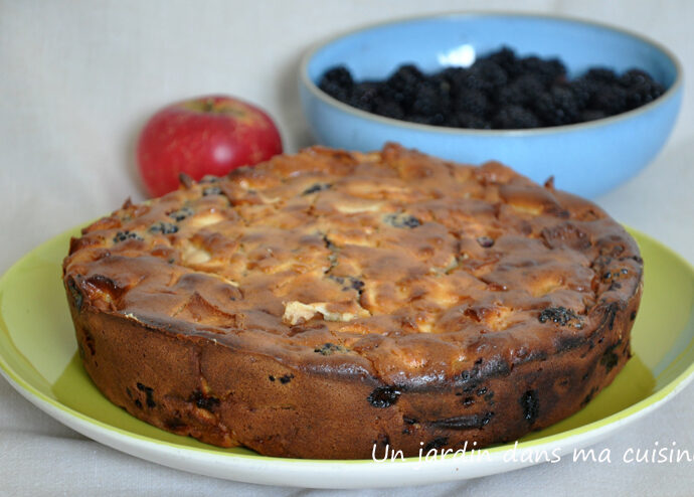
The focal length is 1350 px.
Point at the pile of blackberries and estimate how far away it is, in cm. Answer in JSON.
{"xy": [494, 93], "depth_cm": 68.9}
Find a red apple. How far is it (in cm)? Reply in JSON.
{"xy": [203, 141], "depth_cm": 68.8}
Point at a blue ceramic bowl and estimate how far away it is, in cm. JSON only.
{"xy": [517, 149], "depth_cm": 63.4}
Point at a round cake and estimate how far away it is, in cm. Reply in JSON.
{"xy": [353, 305], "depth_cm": 50.8}
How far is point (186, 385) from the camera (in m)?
0.488
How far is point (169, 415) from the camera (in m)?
0.495
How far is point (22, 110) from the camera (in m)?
0.732
